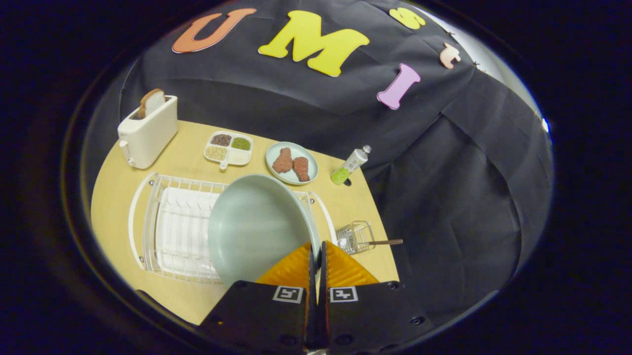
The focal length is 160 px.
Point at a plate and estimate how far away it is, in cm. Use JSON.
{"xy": [288, 176], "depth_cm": 55.0}
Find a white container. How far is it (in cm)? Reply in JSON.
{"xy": [358, 158], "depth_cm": 56.0}
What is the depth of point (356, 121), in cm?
74.7
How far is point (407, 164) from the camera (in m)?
0.97
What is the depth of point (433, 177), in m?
0.80
